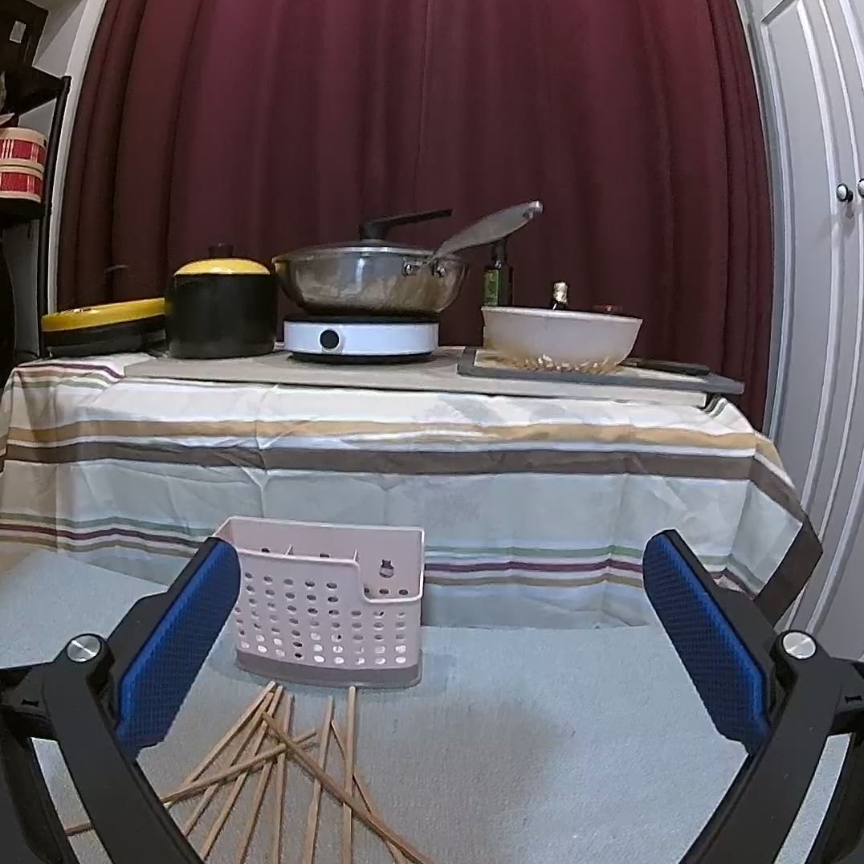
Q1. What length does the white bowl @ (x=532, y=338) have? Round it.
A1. Physically, the white bowl @ (x=532, y=338) is about 0.21 metres in length.

